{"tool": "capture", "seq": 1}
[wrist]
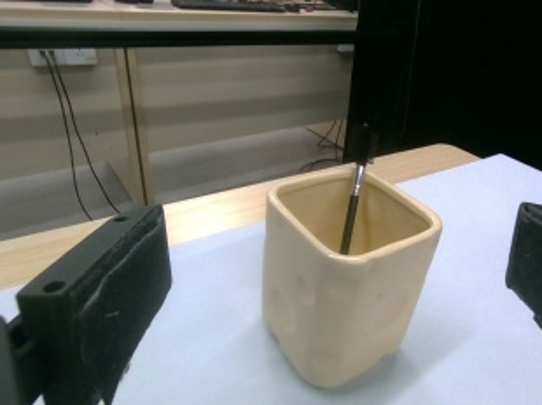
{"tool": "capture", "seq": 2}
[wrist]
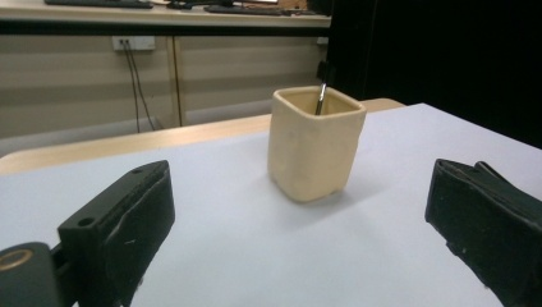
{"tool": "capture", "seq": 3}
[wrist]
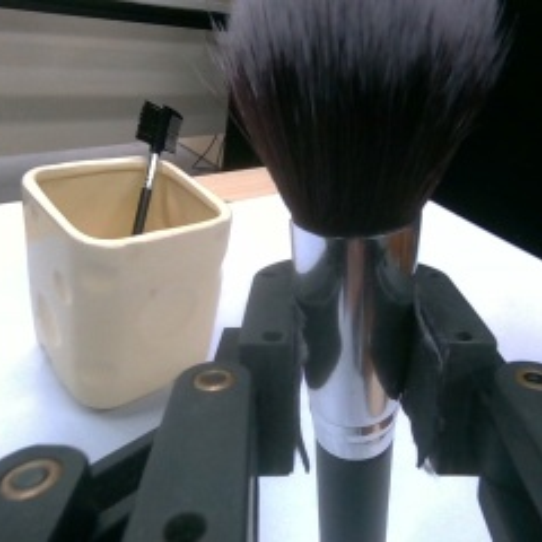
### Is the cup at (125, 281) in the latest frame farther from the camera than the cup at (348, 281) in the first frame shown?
Yes

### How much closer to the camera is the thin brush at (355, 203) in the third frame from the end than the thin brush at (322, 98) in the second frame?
7.9 cm

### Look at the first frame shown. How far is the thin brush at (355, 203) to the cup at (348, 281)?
7.8 cm

